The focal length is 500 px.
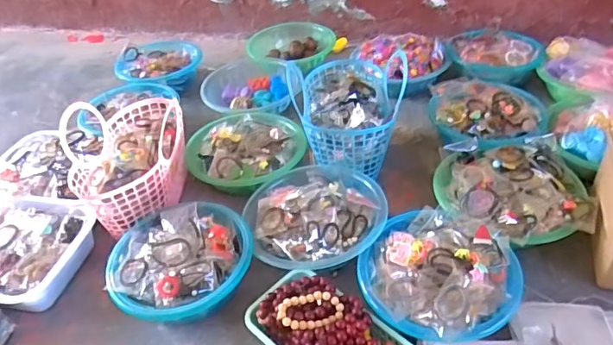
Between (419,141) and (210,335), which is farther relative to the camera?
(419,141)

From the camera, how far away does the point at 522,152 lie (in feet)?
2.890

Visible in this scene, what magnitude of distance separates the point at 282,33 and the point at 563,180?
2.987 feet

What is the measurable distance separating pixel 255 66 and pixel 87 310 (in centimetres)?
73.2

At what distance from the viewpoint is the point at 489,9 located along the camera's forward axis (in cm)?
133.2

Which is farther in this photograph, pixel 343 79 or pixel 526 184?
pixel 343 79

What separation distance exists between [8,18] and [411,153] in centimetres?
152.8

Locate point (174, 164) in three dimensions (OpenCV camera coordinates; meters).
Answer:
(-0.238, -0.015, 0.900)

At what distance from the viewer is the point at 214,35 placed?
1.580 meters

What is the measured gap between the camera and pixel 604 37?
1281mm

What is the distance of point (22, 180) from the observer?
956mm

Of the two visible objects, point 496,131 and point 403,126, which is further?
point 403,126

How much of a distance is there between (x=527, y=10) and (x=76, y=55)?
52.63 inches

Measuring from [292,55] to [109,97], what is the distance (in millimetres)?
499

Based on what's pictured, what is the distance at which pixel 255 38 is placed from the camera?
1.406 metres

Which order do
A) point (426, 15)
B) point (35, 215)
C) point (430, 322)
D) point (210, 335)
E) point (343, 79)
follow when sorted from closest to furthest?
point (430, 322), point (210, 335), point (35, 215), point (343, 79), point (426, 15)

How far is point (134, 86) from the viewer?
1220mm

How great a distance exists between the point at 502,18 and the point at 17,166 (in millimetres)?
1224

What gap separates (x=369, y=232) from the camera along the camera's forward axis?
79.1cm

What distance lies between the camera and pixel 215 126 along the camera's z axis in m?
1.058

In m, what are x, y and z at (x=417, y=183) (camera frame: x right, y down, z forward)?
(0.215, 0.021, 0.965)

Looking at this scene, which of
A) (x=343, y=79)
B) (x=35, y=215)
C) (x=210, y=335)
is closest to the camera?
(x=210, y=335)

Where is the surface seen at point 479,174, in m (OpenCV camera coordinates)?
(0.293, 0.004, 0.841)
